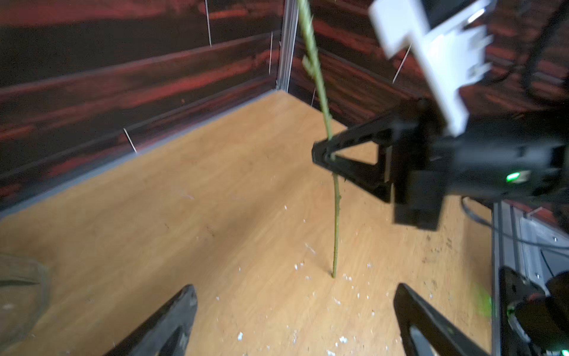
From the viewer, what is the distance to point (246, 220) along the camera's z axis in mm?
371

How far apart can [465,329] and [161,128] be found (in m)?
0.69

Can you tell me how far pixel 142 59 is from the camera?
0.37 metres

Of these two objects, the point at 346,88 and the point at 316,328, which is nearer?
the point at 316,328

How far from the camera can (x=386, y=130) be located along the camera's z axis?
0.15m

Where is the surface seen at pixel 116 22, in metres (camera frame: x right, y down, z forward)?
(-0.280, -0.234, 0.317)

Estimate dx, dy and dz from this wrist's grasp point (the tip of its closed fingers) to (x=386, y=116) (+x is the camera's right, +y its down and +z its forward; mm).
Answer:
(71, -95, 54)

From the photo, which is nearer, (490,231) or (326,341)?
(326,341)

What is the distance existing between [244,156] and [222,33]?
0.28 meters

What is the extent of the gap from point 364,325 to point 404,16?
0.35 metres

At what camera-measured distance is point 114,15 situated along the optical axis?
0.31m

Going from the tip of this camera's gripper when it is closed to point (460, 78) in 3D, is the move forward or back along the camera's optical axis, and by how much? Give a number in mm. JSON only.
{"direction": "forward", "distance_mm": 20}

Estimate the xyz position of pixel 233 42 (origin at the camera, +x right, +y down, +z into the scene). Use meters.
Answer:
(-0.147, -0.328, 0.507)

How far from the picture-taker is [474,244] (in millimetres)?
429

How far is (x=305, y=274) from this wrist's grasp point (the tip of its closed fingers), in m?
0.25

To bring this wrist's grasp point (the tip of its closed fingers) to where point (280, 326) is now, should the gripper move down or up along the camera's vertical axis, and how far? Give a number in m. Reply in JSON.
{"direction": "down", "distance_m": 0.141}

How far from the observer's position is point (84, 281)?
274mm

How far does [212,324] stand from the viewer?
0.878 feet

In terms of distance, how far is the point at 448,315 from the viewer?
1.073ft

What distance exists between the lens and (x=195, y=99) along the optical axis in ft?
1.65

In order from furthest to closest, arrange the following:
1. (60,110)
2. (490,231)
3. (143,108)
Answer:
(490,231) → (143,108) → (60,110)

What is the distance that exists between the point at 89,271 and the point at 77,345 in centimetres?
8.4

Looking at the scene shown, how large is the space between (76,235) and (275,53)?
0.65 meters

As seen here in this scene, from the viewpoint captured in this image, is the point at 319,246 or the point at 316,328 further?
the point at 319,246

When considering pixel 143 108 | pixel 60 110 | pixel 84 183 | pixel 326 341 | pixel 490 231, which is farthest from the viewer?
pixel 490 231

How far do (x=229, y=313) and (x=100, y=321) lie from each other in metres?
0.16

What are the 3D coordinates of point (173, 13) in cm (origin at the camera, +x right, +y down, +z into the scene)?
(-22.0, -29.1, 37.1)
